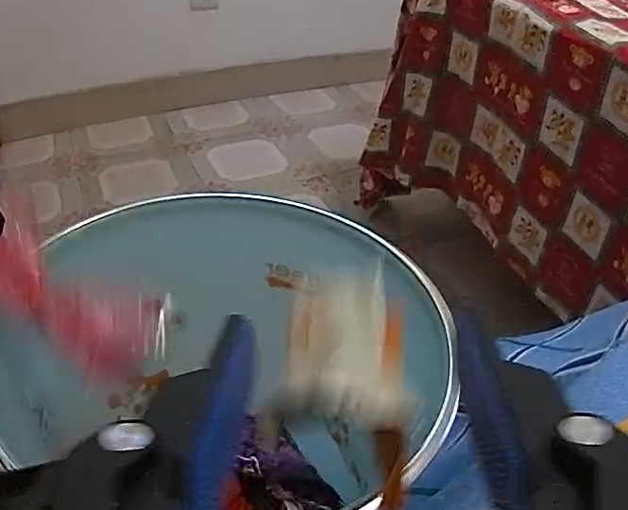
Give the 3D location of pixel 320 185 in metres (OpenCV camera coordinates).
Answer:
(0.016, -0.172, 1.443)

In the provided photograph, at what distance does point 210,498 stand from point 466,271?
1.151 metres

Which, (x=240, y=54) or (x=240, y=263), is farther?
(x=240, y=54)

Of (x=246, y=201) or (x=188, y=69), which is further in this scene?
(x=188, y=69)

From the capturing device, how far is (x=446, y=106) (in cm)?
101.3

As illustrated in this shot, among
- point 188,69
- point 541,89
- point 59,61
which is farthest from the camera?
point 188,69

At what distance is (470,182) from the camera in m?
1.008

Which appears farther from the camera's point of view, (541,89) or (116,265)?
(541,89)

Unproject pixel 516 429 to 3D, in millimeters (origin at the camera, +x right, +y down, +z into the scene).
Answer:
(30, 27, 81)

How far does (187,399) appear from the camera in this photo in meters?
0.094

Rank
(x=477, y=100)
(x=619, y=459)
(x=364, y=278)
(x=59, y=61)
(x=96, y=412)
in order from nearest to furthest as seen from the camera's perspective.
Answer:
(x=619, y=459), (x=364, y=278), (x=96, y=412), (x=477, y=100), (x=59, y=61)

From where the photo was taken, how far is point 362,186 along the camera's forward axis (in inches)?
51.76

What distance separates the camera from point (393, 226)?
1304 mm

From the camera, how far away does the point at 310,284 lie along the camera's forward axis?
0.349m

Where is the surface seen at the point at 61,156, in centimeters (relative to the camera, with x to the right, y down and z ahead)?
(-69.7, -25.4, 148.4)

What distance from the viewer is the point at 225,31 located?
166.0 cm

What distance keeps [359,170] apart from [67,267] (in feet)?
4.093

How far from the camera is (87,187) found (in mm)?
1384

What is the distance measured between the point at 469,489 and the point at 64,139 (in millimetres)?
1624

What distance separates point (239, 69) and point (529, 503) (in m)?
1.808

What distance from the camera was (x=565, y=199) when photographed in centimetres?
79.8

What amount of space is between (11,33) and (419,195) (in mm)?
1188

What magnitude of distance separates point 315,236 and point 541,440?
258 mm
